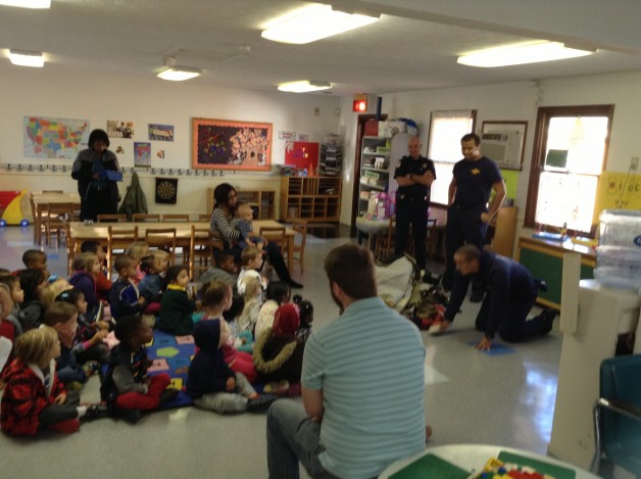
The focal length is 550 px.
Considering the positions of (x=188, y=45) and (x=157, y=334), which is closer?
(x=157, y=334)

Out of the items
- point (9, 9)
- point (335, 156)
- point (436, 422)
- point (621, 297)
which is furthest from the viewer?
point (335, 156)

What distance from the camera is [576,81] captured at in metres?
5.98

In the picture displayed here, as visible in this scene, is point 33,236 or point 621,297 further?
point 33,236

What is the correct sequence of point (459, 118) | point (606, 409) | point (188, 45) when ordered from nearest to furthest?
point (606, 409) < point (188, 45) < point (459, 118)

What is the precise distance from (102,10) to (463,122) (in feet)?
17.0

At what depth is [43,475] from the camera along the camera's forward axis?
262 cm

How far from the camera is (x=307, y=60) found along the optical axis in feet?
19.6

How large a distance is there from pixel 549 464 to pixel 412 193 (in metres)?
5.48

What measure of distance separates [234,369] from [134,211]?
672 centimetres

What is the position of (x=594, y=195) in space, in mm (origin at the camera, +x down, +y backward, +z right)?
(-477, -5945, 2975)

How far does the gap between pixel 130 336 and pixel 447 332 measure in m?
2.89

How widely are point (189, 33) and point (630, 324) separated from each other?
13.1ft

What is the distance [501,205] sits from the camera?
6.52 m

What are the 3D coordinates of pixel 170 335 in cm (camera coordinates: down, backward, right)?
(78, -447, -122)

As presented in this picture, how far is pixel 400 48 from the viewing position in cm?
481

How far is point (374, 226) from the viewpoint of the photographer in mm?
7613

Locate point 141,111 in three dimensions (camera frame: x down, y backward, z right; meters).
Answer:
(-2.27, -9.75, -3.19)

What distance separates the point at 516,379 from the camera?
4.07 m

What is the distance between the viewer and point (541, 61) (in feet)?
16.5

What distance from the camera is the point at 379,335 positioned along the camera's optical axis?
1812 mm

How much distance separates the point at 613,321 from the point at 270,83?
7.21m

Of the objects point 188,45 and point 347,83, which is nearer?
point 188,45
